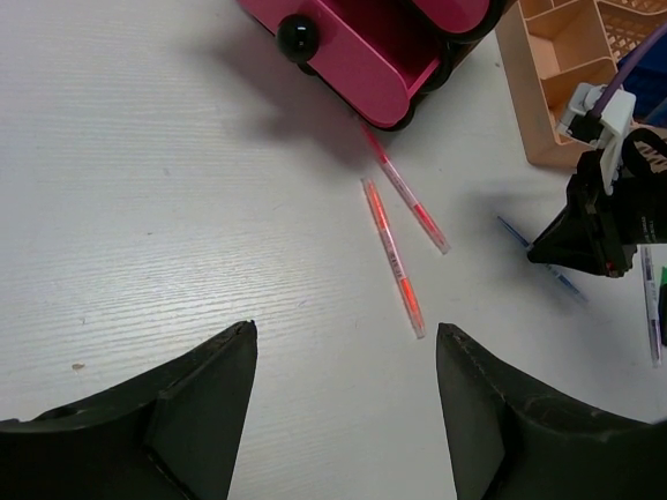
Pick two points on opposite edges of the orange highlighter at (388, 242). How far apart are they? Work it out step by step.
Physical size ≈ 15.2 cm
Edges: (365, 178), (423, 336)
Size in pixels = √((423 − 365)² + (336 − 178)²) = 168 px
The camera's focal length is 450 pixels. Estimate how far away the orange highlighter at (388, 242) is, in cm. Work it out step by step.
Depth = focal length × physical size ÷ size in pixels = 450 × 15.2 ÷ 168 = 40.7 cm
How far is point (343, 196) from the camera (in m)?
0.402
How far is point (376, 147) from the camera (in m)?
0.427
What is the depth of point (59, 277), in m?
0.297
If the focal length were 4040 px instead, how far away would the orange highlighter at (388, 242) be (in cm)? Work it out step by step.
Depth = focal length × physical size ÷ size in pixels = 4040 × 15.2 ÷ 168 = 365.5 cm
